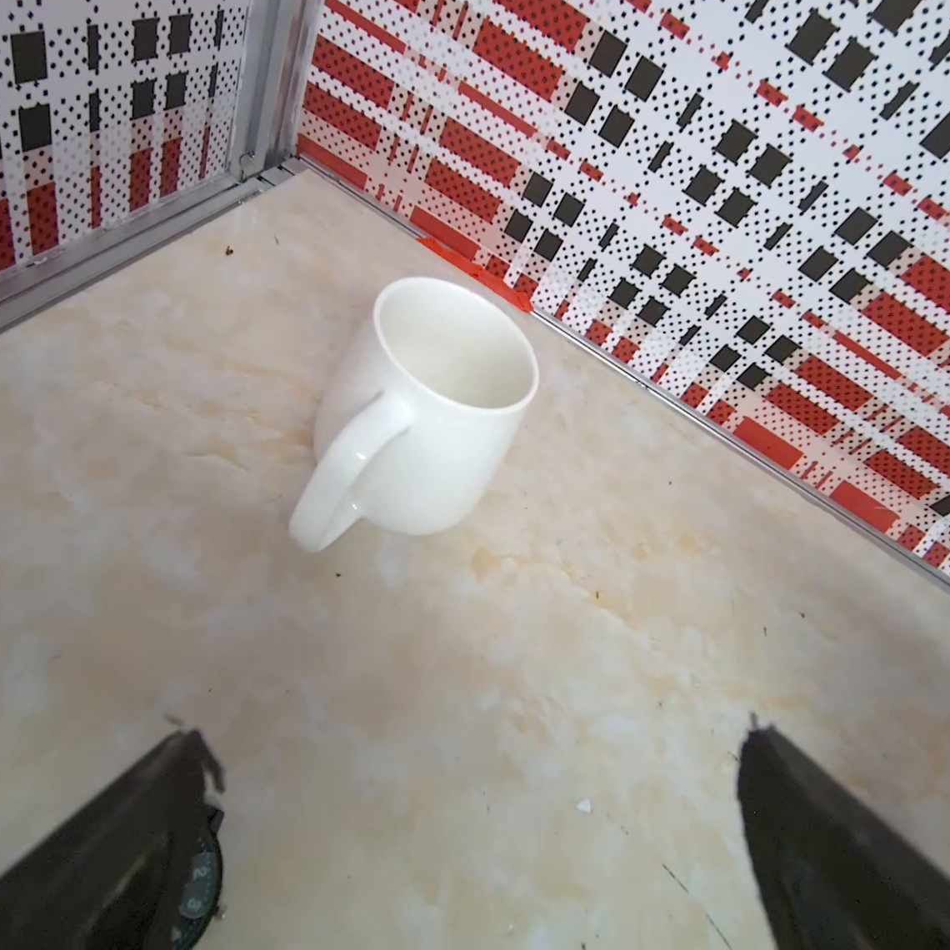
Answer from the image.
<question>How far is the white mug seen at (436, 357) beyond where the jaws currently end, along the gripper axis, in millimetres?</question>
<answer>Approximately 216 millimetres.</answer>
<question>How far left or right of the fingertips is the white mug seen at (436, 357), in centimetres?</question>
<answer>Roughly 1.6 centimetres to the left for the white mug seen at (436, 357).</answer>
